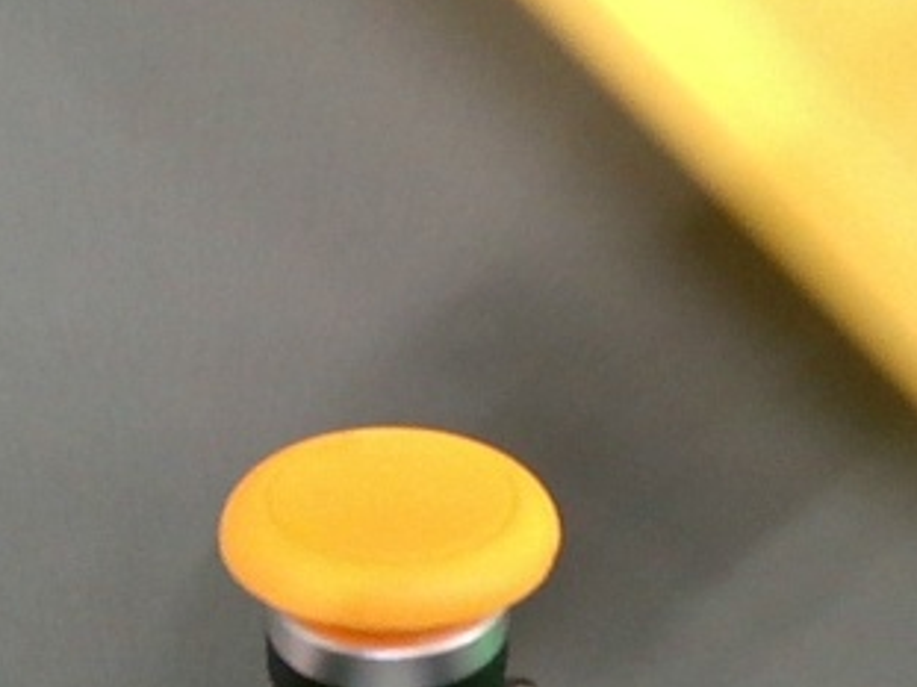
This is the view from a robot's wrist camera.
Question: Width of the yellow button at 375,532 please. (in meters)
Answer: Approximately 0.037 meters

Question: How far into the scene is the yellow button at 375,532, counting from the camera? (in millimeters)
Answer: Approximately 121 millimeters

